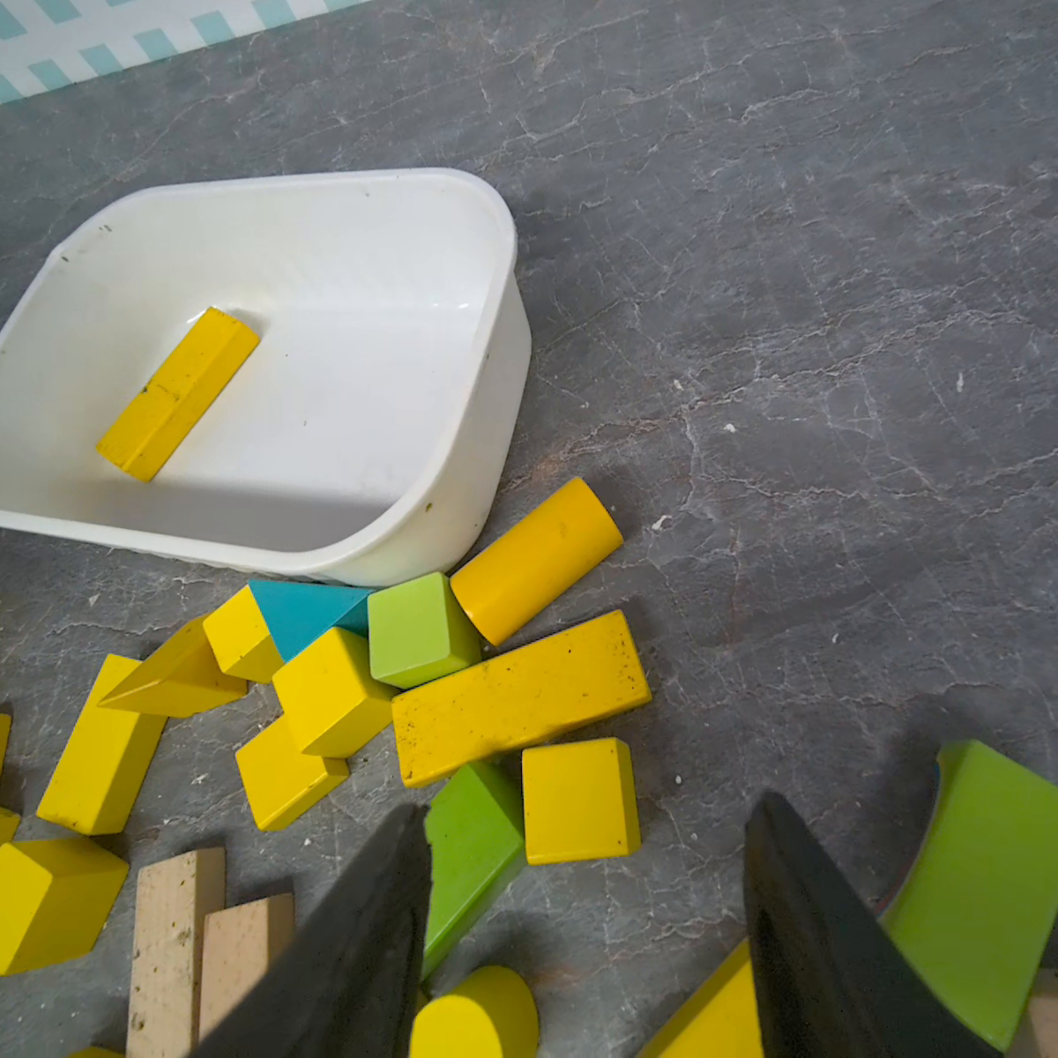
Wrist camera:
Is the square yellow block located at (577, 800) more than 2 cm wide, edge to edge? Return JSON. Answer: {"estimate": true}
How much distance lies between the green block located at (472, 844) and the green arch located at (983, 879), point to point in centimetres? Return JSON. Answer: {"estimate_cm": 13.6}
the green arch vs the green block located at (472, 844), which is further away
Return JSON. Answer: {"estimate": "green block"}
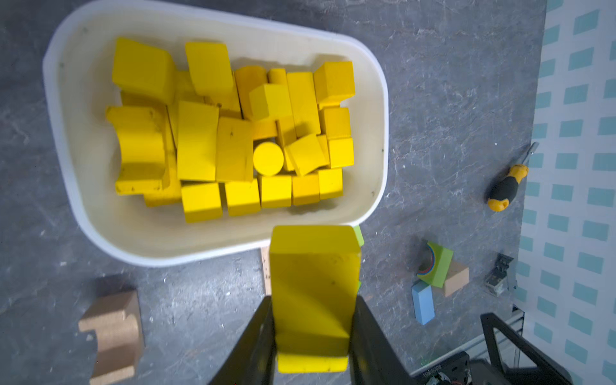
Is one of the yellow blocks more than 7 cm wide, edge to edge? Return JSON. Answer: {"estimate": false}
